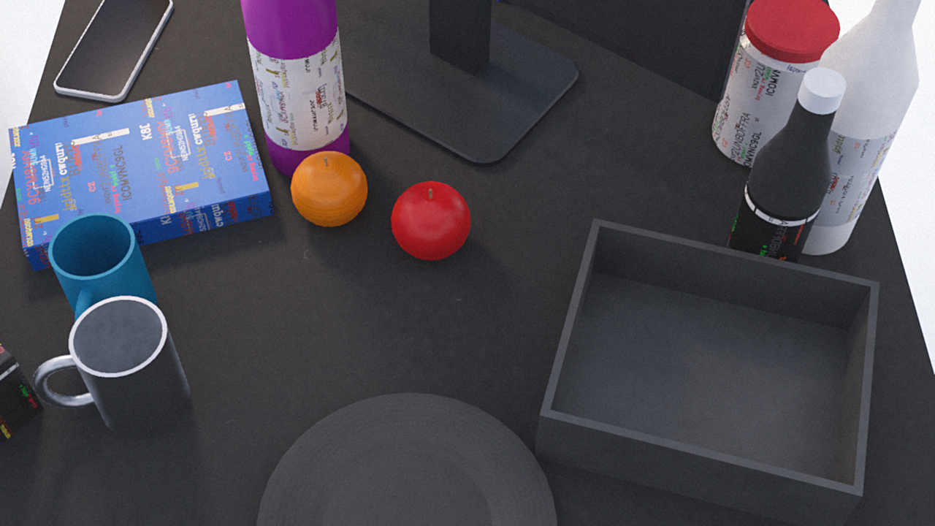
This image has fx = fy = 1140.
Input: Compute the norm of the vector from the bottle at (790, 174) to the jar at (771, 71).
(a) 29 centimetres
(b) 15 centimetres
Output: (b) 15 centimetres
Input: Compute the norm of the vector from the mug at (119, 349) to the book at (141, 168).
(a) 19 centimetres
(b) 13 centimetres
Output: (a) 19 centimetres
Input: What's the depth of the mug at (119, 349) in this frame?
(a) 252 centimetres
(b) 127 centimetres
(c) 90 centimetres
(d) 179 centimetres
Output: (c) 90 centimetres
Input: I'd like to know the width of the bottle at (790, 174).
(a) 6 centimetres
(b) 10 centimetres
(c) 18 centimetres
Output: (a) 6 centimetres
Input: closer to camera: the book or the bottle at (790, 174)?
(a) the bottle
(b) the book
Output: (a) the bottle
